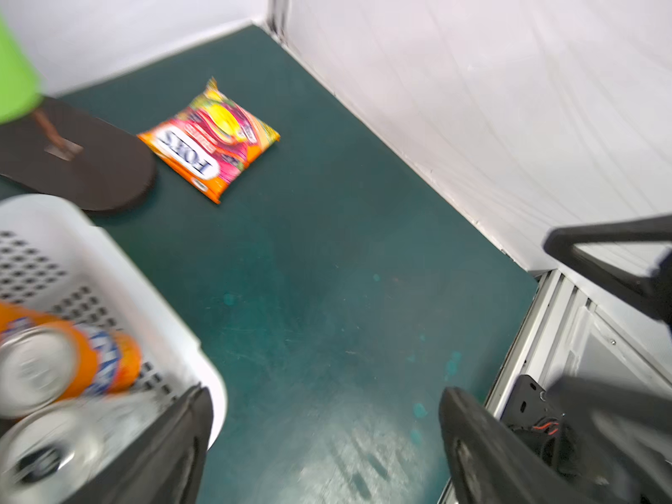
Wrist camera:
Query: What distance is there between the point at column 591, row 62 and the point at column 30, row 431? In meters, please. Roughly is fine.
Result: about 0.60 meters
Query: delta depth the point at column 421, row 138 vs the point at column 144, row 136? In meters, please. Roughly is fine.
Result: about 0.15 meters
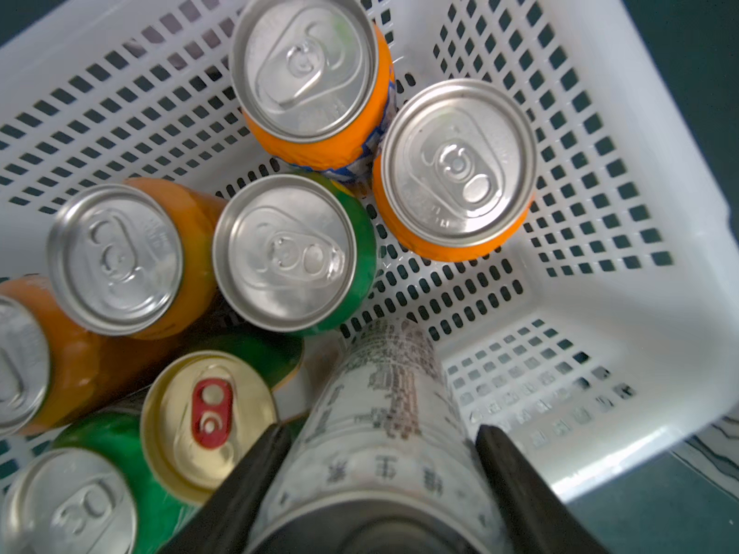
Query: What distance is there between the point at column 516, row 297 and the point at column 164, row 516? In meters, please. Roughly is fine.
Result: about 0.22 meters
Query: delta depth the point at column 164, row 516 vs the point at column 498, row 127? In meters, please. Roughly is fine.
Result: about 0.03 meters
